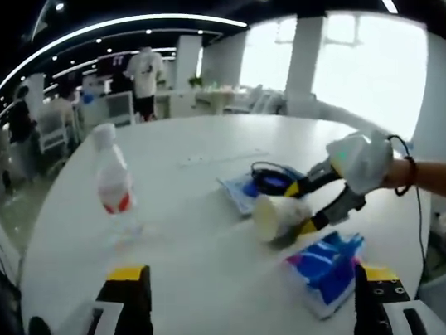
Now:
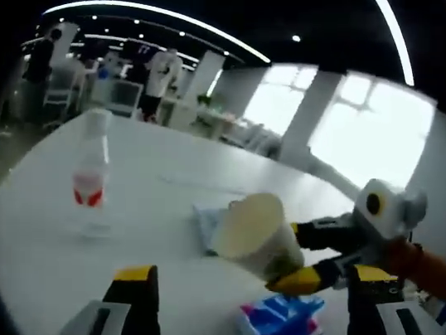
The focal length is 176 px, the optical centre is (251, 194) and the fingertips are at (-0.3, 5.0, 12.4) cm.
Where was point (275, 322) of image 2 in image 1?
[322, 267]
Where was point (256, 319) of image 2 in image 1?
[303, 267]
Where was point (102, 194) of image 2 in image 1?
[130, 197]
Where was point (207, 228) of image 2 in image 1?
[237, 194]
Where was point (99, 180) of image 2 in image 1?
[123, 185]
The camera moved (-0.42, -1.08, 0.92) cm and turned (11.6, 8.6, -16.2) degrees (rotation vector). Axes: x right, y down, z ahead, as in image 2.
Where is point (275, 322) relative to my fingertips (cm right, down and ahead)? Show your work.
Same point in image 1: (322, 267)
Lens distortion: too large to triangulate
Depth by eye: about 19.1 cm
Right of the camera: about 3.3 cm
Down from the camera: about 17.5 cm
Offset = (right, down, depth) - fingertips = (3.3, 17.5, 19.1) - (-0.3, 5.0, 12.4) = (3.6, 12.5, 6.7) cm
Would closing now pinch that exact spot? no
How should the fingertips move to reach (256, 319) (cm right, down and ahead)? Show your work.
Same point in image 1: (303, 267)
Lens distortion: too large to triangulate
Depth by eye: about 18.9 cm
Right of the camera: about 0.7 cm
Down from the camera: about 16.5 cm
Offset = (right, down, depth) - fingertips = (0.7, 16.5, 18.9) - (-0.3, 5.0, 12.4) = (1.0, 11.5, 6.5) cm
Would closing now pinch that exact spot? no
